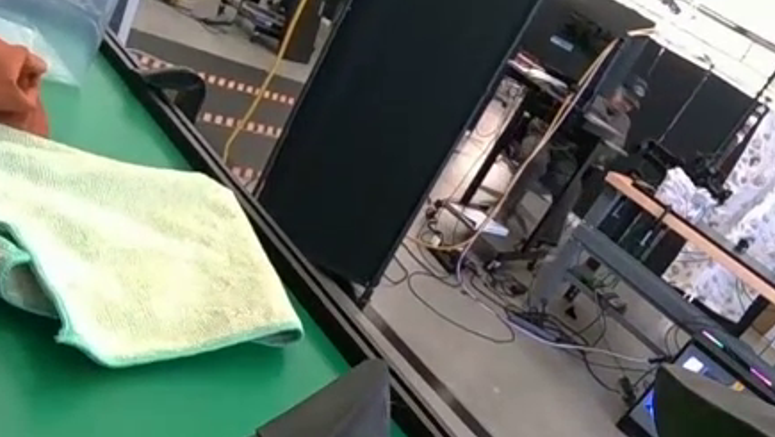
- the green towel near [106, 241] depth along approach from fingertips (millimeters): 241
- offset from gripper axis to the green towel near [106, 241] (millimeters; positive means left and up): (+238, -40)
